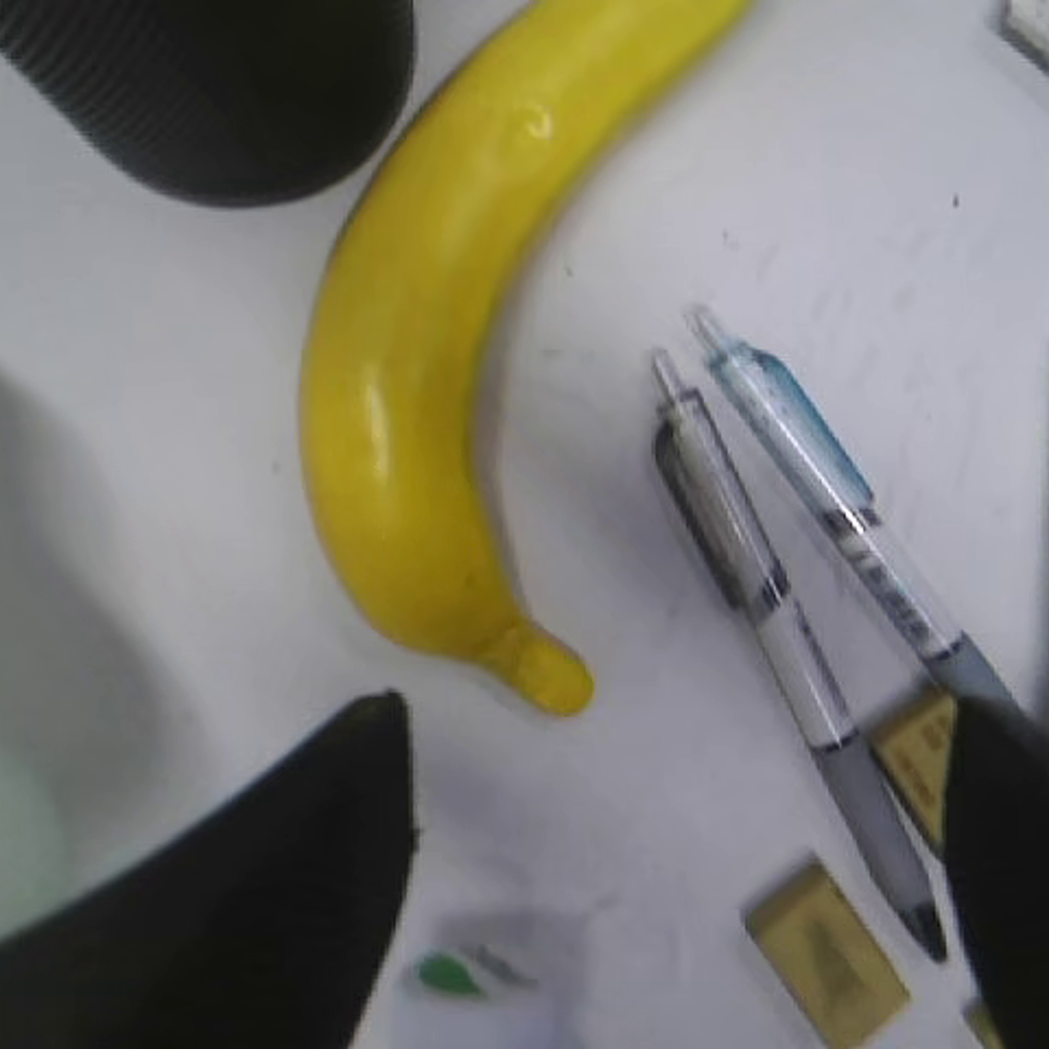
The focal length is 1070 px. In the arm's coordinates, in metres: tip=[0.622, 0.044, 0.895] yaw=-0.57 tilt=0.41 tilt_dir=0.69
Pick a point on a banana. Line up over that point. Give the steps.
Banana: pixel (433, 372)
Going straight down, the gripper lands at: (595, 652)
Offset right in the picture ≈ -0.034 m
Offset up in the picture ≈ 0.057 m
Picture right, in the arm's axes = (cos(yaw), sin(yaw)) = (cos(-0.57), sin(-0.57)) = (0.842, -0.540)
Picture up, in the arm's axes = (-sin(yaw), cos(yaw)) = (0.540, 0.842)
Move = offset right × picture right + offset up × picture up = -0.034 × (0.842, -0.540) + 0.057 × (0.540, 0.842) = (0.002, 0.066) m
Target = tip + move = (0.622, 0.044) + (0.002, 0.066) = (0.624, 0.110) m
Length of the move = √(0.002² + 0.066²) = 0.066 m
Lined up already (within 0.02 m)? 0.066 ≥ 0.02, so no
